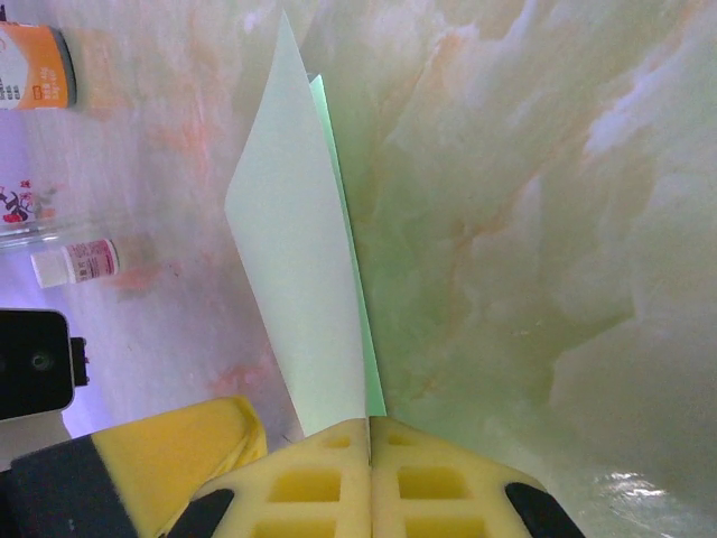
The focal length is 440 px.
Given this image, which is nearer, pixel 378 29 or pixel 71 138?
pixel 378 29

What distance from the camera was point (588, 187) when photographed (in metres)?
0.073

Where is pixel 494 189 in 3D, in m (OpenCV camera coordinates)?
(0.026, -0.016, 0.086)

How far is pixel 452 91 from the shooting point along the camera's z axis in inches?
3.42

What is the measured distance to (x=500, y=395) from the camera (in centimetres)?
9.7

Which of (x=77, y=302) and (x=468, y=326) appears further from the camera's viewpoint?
(x=77, y=302)

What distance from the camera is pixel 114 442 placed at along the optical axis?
4.83 inches

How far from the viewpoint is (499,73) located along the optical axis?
0.079m

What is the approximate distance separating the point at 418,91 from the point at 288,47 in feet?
0.160

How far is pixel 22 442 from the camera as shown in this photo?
16.4 centimetres

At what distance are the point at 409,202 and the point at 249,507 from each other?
70mm

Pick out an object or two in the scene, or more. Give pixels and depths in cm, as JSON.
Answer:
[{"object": "bottle", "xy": [34, 67], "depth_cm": 27.7}, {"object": "vial", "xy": [76, 261], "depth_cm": 31.5}, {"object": "sheet", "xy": [297, 258], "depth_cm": 14.4}]

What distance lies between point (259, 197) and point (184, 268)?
3.91 inches

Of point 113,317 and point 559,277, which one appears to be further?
point 113,317

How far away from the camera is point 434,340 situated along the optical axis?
0.108 metres

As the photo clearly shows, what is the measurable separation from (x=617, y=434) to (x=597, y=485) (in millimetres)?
14

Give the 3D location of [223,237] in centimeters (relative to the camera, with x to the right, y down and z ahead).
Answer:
(-5.8, -1.4, 18.2)

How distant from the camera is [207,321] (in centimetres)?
22.3
